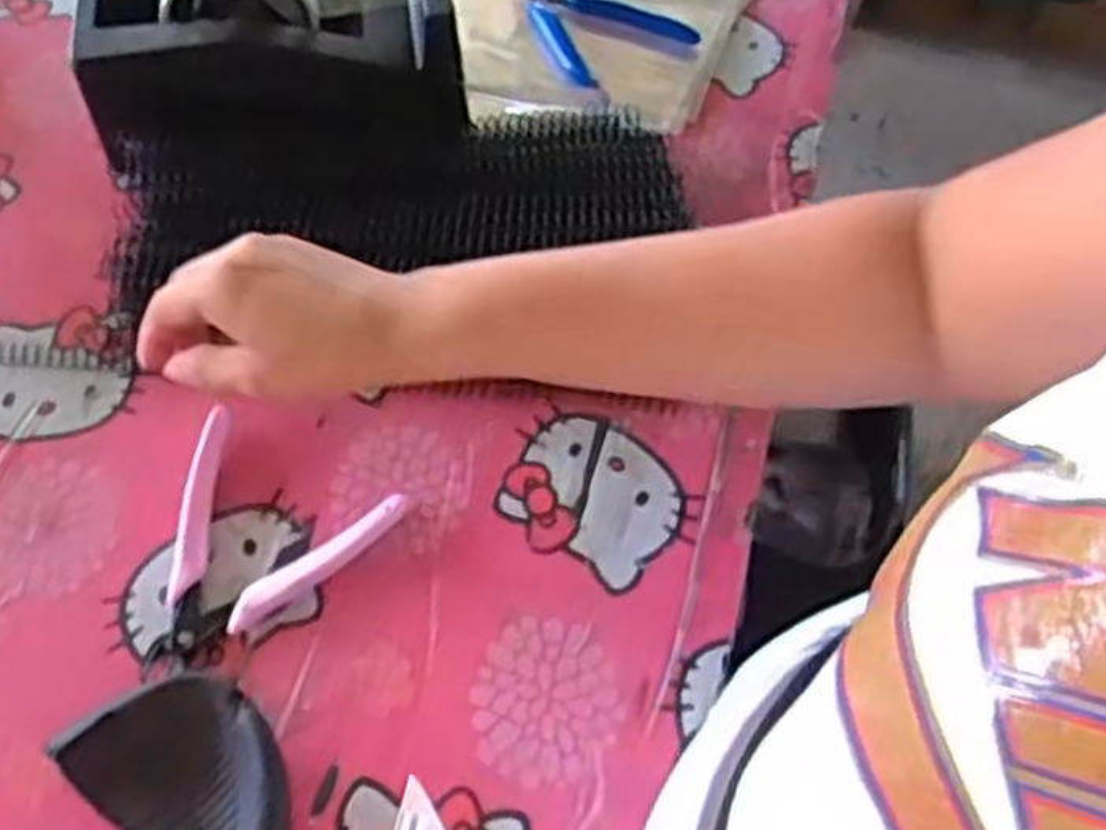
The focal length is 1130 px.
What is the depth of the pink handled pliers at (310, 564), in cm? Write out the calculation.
Edge pixels: (148, 668), (408, 501)
True size across the line of sight ~ 13.7 cm
Size in the image = sqrt((408 - 148)**2 + (668 - 501)**2) = 309 px
Depth = focal length * true size / size in the image = 1130 * 13.7 / 309 = 50.1 cm
